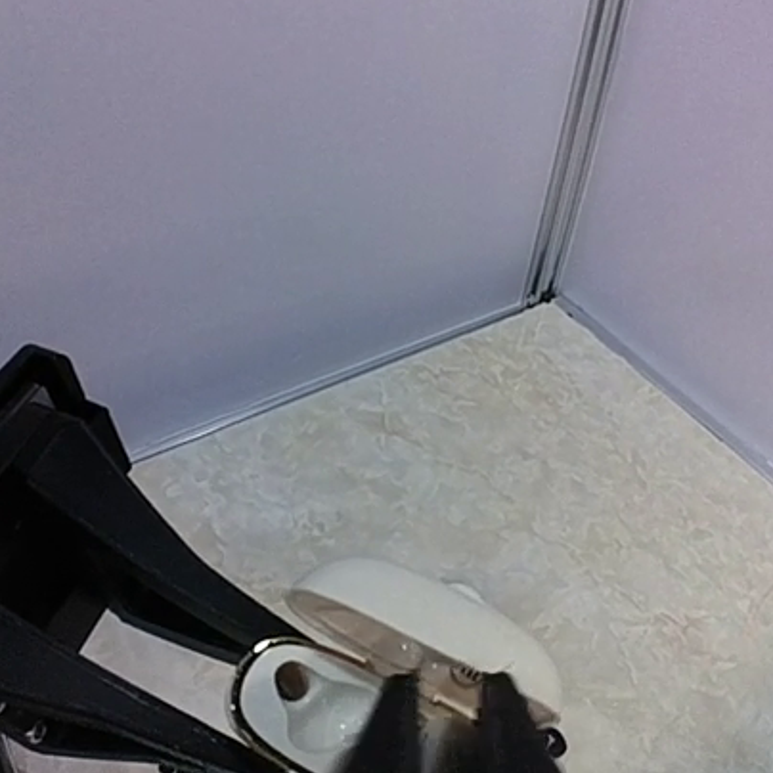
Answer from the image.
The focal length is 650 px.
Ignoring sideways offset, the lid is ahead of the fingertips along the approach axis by 1.1 cm.
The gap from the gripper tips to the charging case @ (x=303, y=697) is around 2.5 cm.
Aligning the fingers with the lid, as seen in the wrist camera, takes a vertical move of 0.7 cm up.
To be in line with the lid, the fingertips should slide 0.7 cm to the left.
